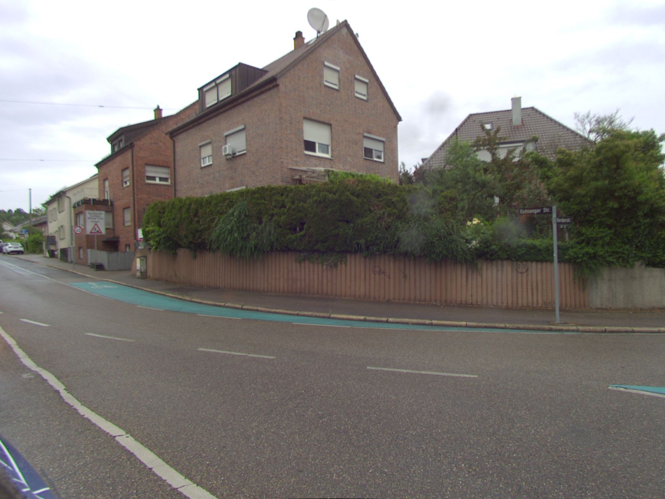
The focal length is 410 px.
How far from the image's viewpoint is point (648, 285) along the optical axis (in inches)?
582

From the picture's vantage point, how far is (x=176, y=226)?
18175 millimetres

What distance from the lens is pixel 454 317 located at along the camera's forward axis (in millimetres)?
10962

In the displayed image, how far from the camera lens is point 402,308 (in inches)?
512

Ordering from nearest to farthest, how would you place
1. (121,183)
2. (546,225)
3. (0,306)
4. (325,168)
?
1. (0,306)
2. (325,168)
3. (546,225)
4. (121,183)

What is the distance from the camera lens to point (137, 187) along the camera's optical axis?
2944 cm

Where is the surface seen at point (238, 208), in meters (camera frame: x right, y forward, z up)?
(-3.53, 15.70, 1.49)

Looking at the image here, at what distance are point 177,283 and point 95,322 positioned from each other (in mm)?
9829

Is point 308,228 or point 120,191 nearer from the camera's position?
point 308,228

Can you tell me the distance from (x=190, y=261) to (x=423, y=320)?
39.4 feet

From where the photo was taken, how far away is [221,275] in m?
17.2

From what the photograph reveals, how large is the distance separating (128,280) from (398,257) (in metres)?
15.2

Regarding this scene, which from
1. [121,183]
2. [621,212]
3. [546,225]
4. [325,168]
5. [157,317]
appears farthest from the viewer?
[121,183]

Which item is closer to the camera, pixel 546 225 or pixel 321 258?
pixel 321 258

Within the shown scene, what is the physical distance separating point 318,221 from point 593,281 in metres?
9.78

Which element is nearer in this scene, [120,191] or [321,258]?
[321,258]

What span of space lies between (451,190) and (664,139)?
7.56 m

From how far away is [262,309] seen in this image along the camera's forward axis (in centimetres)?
1222

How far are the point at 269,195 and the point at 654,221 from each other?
44.5 feet

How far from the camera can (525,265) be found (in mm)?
14142

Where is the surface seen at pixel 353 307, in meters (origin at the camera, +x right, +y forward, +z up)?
(0.66, 12.95, -1.75)

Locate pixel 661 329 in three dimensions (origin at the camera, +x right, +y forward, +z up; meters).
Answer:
(7.93, 9.91, -1.88)

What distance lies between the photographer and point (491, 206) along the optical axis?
22.0 m
